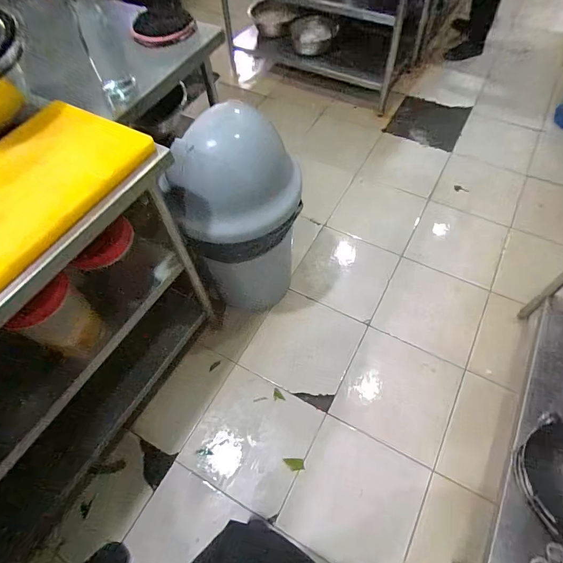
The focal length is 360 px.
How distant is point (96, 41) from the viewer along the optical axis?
3.083 feet

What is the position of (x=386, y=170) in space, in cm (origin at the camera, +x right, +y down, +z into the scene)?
(64.1, -67.4, 219.8)

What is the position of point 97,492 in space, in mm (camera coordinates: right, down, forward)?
(-671, 772, 1288)

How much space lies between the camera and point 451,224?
1.87 meters

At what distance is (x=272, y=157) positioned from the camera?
3.460ft

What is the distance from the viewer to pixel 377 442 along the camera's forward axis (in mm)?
1322

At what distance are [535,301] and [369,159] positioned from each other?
128.0 centimetres

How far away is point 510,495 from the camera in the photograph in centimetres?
99.4

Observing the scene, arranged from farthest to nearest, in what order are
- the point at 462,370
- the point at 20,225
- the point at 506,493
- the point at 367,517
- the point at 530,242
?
the point at 530,242
the point at 462,370
the point at 367,517
the point at 506,493
the point at 20,225

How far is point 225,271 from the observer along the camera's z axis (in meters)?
1.50

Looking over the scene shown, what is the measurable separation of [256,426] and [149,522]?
0.51 metres

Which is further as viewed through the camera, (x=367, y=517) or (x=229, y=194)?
(x=367, y=517)

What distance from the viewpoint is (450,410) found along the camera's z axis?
53.58 inches

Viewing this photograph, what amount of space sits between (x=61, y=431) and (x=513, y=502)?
1367mm

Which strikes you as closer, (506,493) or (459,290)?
(506,493)

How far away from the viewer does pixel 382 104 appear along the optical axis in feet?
8.29

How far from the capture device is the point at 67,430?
3.737ft

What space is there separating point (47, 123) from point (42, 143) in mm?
53

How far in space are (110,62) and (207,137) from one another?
325 mm

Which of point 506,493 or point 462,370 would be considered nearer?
point 506,493

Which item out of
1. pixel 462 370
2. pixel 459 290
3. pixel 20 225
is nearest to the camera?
pixel 20 225

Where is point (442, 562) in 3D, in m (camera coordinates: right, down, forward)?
(0.522, 0.911, 1.115)

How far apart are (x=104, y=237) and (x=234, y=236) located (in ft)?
1.20
